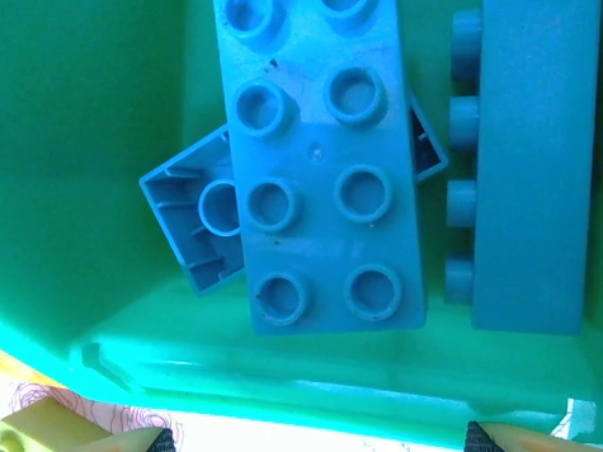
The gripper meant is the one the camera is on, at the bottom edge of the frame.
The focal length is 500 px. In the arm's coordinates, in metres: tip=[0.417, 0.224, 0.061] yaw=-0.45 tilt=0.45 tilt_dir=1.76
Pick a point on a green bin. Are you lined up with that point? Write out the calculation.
Green bin: at (32, 145)
Going straight down, the gripper lands at: (333, 426)
Offset right in the picture: about -0.046 m
Offset up in the picture: about 0.057 m
Picture right, in the arm's axes = (cos(yaw), sin(yaw)) = (cos(-0.45), sin(-0.45)) = (0.900, -0.435)
Picture up, in the arm's axes = (-sin(yaw), cos(yaw)) = (0.435, 0.900)
Move = offset right * picture right + offset up * picture up = -0.046 * (0.900, -0.435) + 0.057 * (0.435, 0.900) = (-0.017, 0.071) m
New position = tip + move = (0.417, 0.224) + (-0.017, 0.071) = (0.400, 0.295) m
Distance to move = sqrt((-0.017)^2 + 0.071^2) = 0.073 m
Lined up (within 0.02 m)? 0.073 >= 0.02, so no
